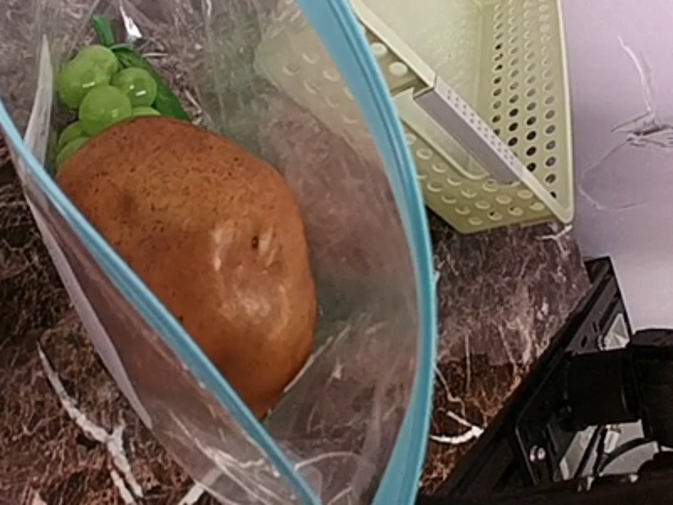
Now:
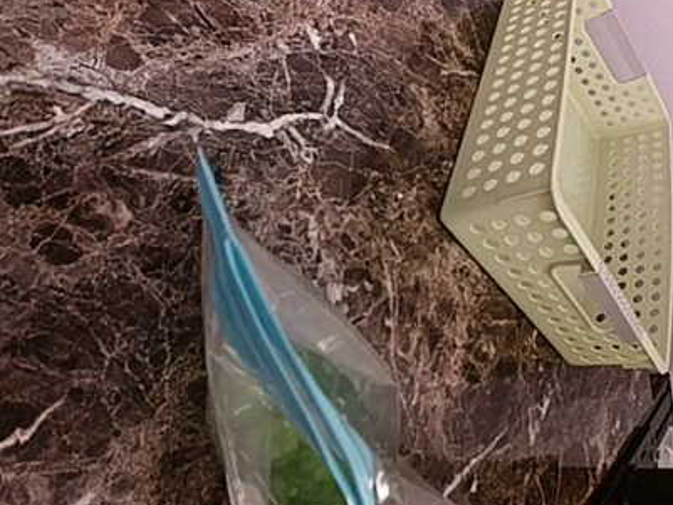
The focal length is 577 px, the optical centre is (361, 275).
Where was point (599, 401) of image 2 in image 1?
[515, 280]
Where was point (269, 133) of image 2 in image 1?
out of view
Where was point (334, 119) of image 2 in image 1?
out of view
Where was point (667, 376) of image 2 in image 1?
[607, 260]
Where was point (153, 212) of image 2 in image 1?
out of view
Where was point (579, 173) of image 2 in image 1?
[456, 36]
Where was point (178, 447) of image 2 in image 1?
out of view
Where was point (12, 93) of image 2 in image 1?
out of view
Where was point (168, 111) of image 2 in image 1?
out of view
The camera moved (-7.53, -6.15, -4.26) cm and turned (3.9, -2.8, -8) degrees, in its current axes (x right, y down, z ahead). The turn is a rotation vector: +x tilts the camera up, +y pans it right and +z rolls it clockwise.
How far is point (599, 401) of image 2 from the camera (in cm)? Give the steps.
Match in image 1: (515, 280)
Lens distortion: too large to triangulate
Estimated depth ≈ 48.2 cm
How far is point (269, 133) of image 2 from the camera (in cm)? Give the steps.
Match in image 1: out of view, so can't triangulate
Estimated depth ≈ 26.1 cm
